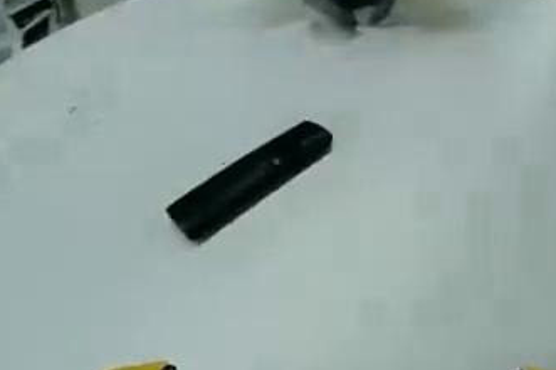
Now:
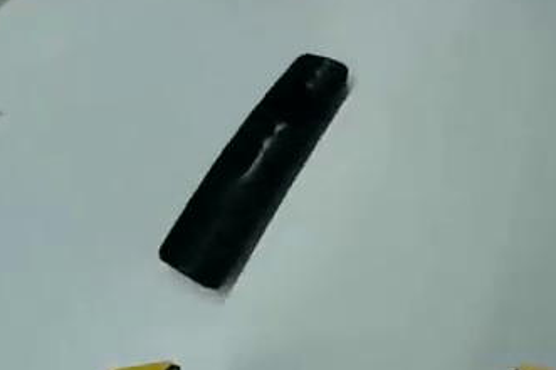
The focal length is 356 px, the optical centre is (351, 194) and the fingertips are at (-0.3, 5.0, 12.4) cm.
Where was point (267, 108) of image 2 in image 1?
[272, 146]
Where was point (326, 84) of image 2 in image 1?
[314, 146]
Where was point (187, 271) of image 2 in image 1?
[182, 227]
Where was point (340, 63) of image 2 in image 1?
[330, 134]
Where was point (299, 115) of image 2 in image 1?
[289, 157]
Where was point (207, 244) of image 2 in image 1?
[202, 214]
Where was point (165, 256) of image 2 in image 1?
[170, 212]
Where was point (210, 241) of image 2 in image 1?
[204, 213]
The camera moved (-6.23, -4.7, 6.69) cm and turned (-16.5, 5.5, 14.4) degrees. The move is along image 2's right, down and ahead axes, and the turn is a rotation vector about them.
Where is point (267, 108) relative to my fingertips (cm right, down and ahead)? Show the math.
In image 1: (272, 146)
Lens distortion: small
With the camera's turn undone = (272, 146) rotated by (16.5, -5.5, -14.4) degrees = (203, 61)
Disparity in x = 203 - 267 = -64 px
Pixels from centre = 203 - 351 = -148 px
Depth = (focal length * move right - pixels from centre * move ahead) / disparity = (356 * (-6.23) - (-148) * 6.69) / (-64) = (-2217.88 - (-990.12)) / (-64) = -1227.76 / (-64) = 19.2 cm
Right of the camera ≈ -4.7 cm
Down from the camera ≈ -4.8 cm
From the fingertips = (right, down, depth) - fingertips = (-4.7, -4.8, 19.2) - (-0.3, 5.0, 12.4) = (-4.4, -9.8, 6.8) cm
Between the fingers? no
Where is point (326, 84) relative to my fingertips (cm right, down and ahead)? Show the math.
In image 1: (314, 146)
Lens distortion: small
With the camera's turn undone = (314, 146) rotated by (16.5, -5.5, -14.4) degrees = (249, 50)
Disparity in x = 249 - 326 = -77 px
Pixels from centre = 249 - 351 = -102 px
Depth = (focal length * move right - pixels from centre * move ahead) / disparity = (356 * (-6.23) - (-102) * 6.69) / (-77) = (-2217.88 - (-682.38)) / (-77) = -1535.5 / (-77) = 19.9 cm
Right of the camera ≈ -1.4 cm
Down from the camera ≈ -6.4 cm
From the fingertips = (right, down, depth) - fingertips = (-1.4, -6.4, 19.9) - (-0.3, 5.0, 12.4) = (-1.1, -11.4, 7.5) cm
Between the fingers? no
